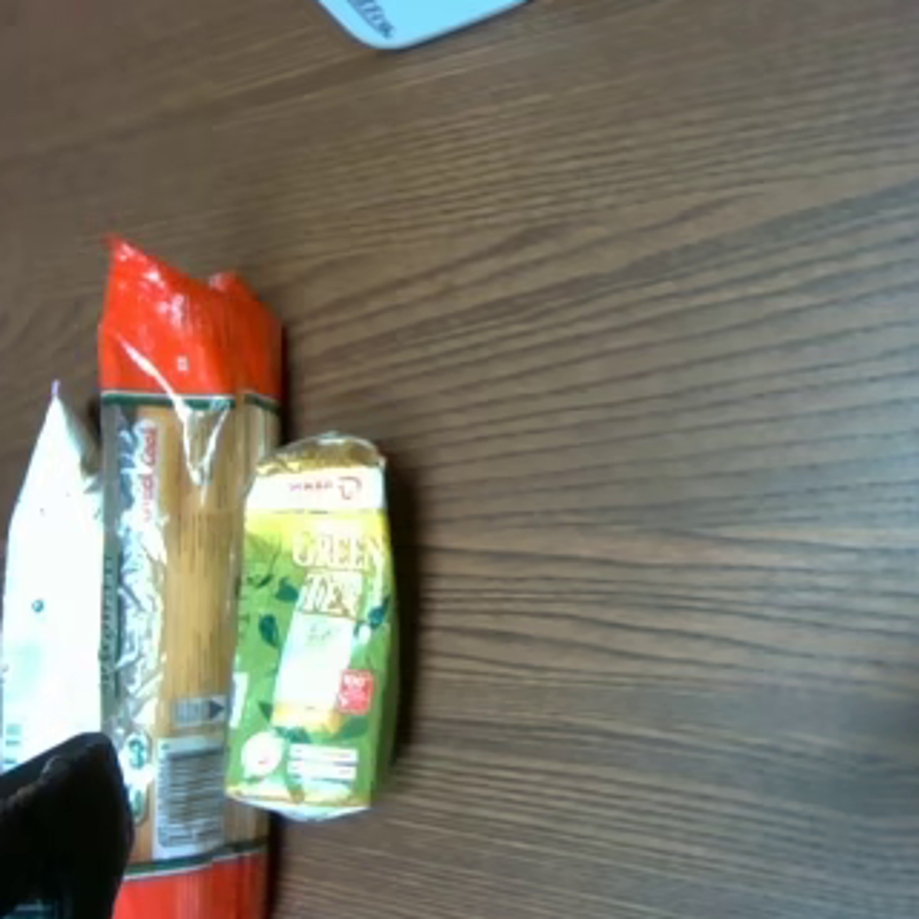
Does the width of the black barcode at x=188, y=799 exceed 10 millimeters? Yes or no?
yes
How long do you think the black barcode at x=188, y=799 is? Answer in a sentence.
The physical length of the black barcode at x=188, y=799 comes to roughly 40 millimeters.
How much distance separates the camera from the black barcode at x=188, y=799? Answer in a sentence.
The z-distance from the camera to the black barcode at x=188, y=799 is 353 millimeters.
